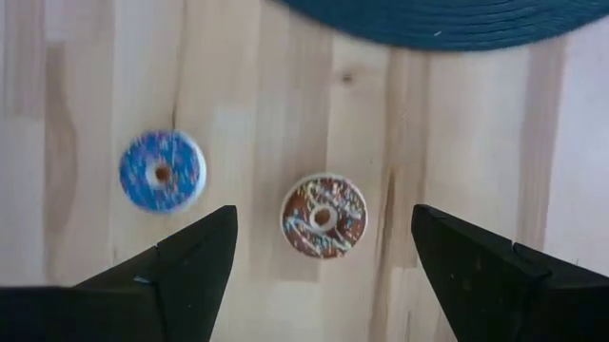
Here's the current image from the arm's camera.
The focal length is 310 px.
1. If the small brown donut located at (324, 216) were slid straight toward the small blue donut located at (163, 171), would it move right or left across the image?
left
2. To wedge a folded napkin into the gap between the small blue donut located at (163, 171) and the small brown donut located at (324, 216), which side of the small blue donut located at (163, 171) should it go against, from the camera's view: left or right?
right
